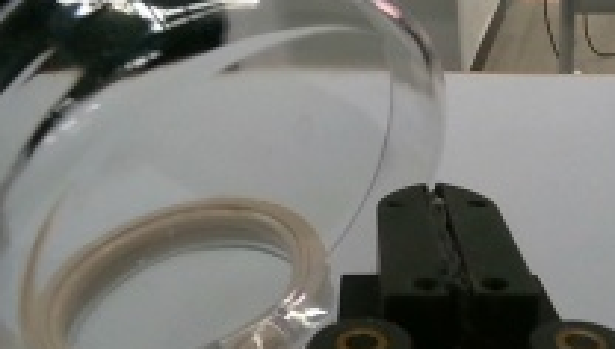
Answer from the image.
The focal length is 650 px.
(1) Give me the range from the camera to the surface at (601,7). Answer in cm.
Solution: 158.6
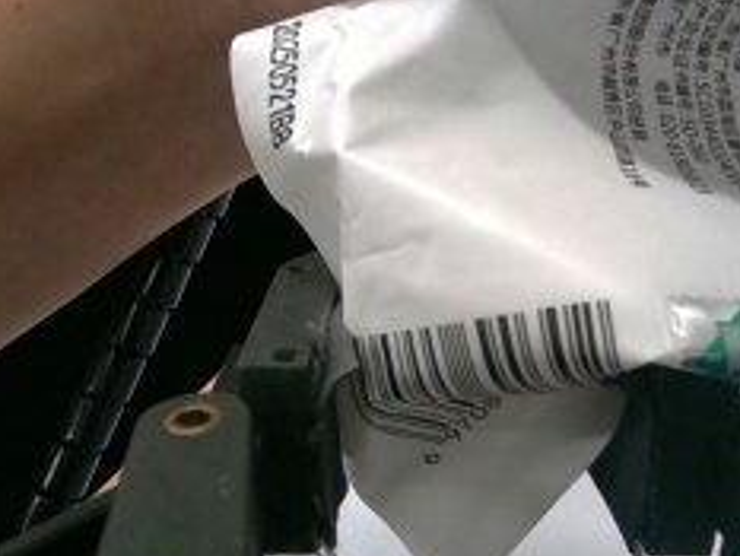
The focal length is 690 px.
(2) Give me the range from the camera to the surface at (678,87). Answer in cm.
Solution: 7.4
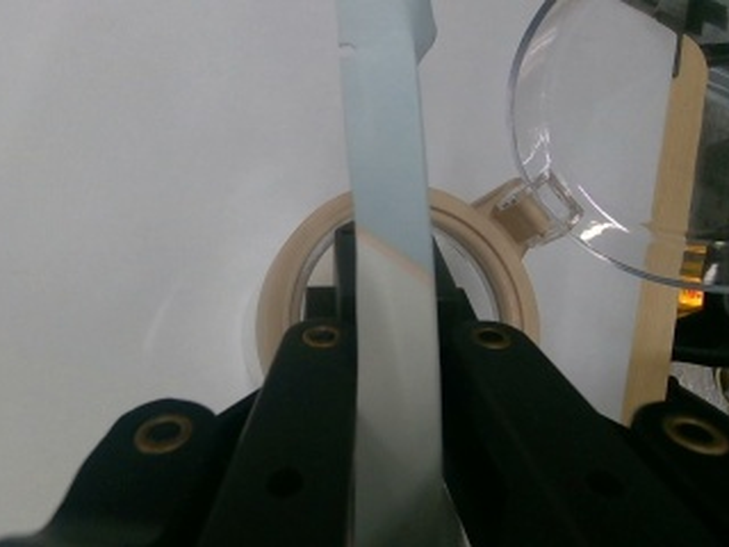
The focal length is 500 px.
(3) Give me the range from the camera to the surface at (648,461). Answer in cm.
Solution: 6.2
